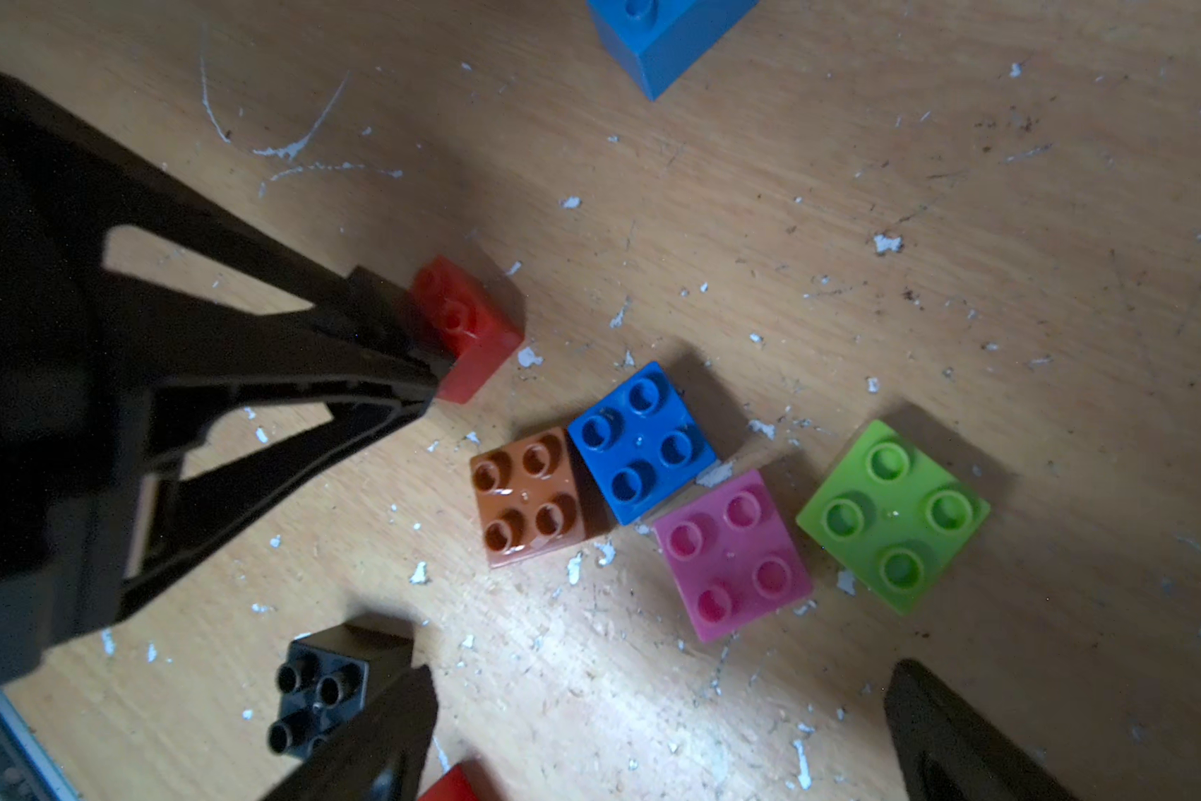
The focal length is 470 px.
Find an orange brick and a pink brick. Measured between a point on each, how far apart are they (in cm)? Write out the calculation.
Orange brick: pixel (527, 500), depth ≈ 13.5 cm
Pink brick: pixel (733, 553), depth ≈ 12.1 cm
Difference in the image plane ≈ 5.7 cm
Depth difference = 13.5 − 12.1 = 1.4 cm
Straight-line distance = √(difference in the image plane² + depth difference²) = √(5.7² + 1.4²) = 5.9 cm
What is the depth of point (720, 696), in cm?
13.6
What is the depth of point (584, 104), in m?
0.17
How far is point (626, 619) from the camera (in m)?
0.14
